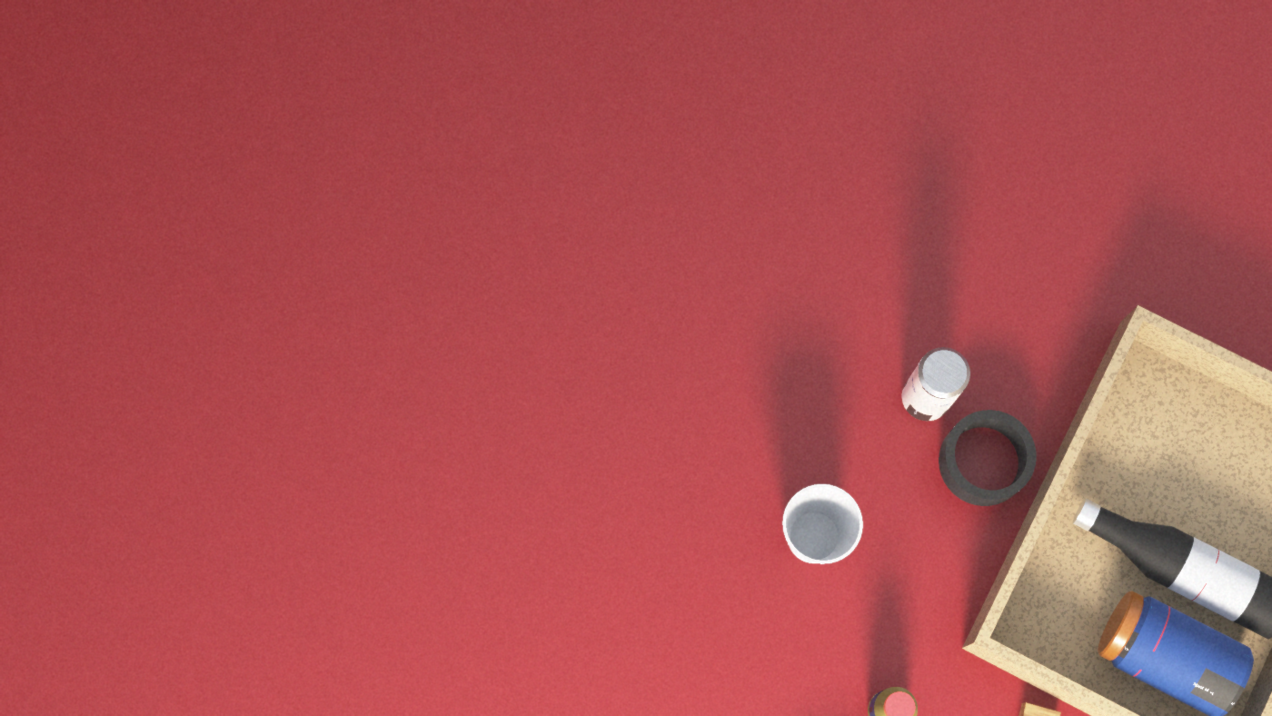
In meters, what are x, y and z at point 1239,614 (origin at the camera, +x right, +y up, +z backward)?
(0.624, -0.265, -2.024)

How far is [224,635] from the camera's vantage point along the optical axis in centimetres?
206.8

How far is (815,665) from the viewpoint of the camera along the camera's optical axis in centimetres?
206.2

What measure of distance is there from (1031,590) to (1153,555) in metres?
0.132

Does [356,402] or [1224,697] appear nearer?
[1224,697]

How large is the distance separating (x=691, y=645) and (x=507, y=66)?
0.678 meters

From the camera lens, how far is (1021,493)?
6.896ft

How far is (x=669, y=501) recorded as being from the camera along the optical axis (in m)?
2.100

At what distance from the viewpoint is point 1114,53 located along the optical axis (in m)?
2.211

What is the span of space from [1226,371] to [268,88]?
43.07 inches

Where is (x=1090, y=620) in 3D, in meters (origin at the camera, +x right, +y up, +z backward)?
(0.480, -0.277, -2.070)

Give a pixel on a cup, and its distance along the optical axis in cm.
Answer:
[822, 524], 209.0 cm

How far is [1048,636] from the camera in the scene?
6.778 ft

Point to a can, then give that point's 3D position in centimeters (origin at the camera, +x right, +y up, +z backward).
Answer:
(936, 383), at (30.5, -2.6, -199.1)

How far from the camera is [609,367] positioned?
2.132 metres

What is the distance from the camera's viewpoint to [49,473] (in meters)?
2.106

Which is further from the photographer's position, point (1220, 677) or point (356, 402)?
point (356, 402)

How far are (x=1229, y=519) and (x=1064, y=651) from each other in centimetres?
23.0
